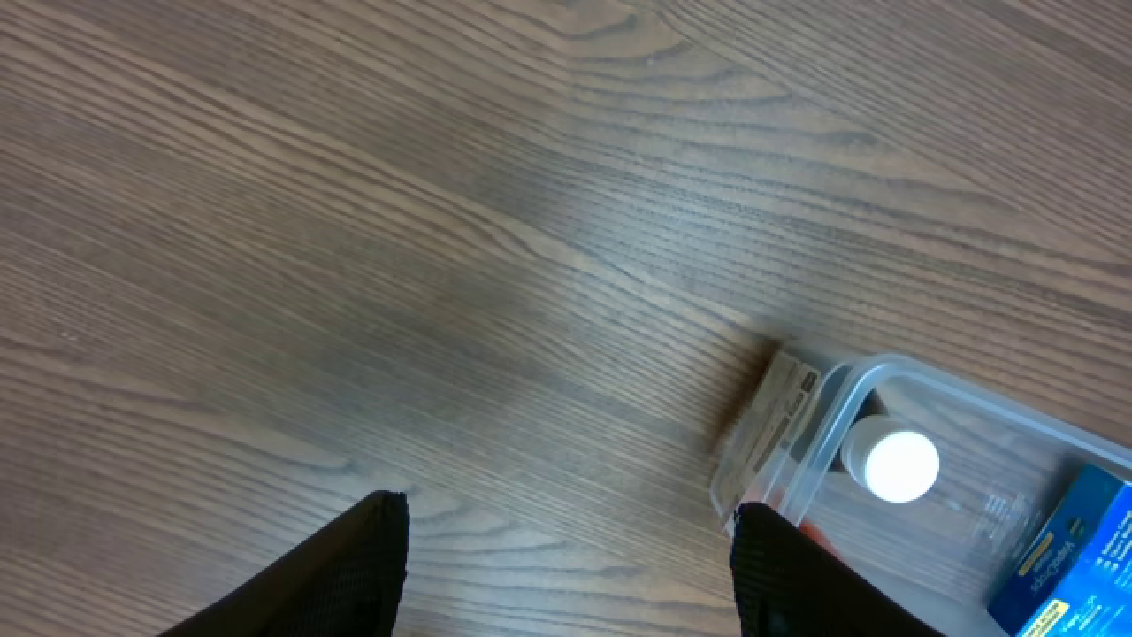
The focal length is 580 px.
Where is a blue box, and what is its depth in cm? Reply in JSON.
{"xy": [1063, 595], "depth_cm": 32.4}
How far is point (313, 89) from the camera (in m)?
0.291
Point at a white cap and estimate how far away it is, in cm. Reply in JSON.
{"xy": [890, 457], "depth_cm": 21.8}
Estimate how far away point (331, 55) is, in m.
0.289
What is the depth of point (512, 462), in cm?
33.1
